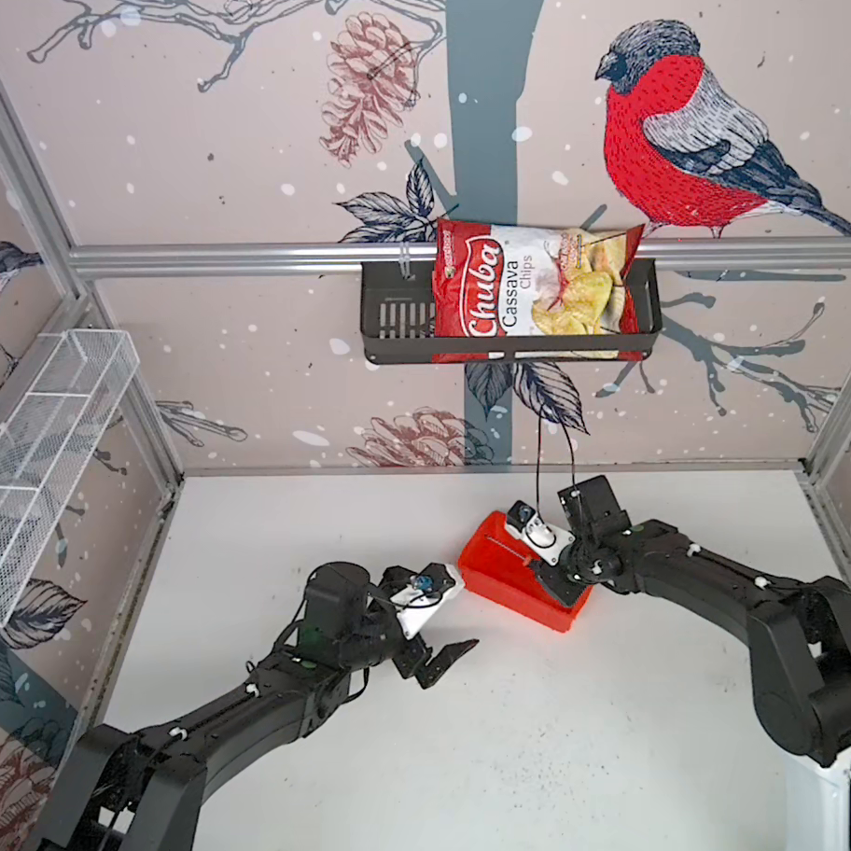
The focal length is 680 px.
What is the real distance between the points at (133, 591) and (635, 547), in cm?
84.5
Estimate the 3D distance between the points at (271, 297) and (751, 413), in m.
0.832
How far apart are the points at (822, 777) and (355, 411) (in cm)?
89.8
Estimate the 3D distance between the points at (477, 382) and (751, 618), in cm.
70.5
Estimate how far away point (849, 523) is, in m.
1.187
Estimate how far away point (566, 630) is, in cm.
101.4
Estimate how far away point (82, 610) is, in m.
1.002
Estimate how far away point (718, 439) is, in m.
1.229
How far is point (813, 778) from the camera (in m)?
0.570
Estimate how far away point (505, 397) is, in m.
1.171
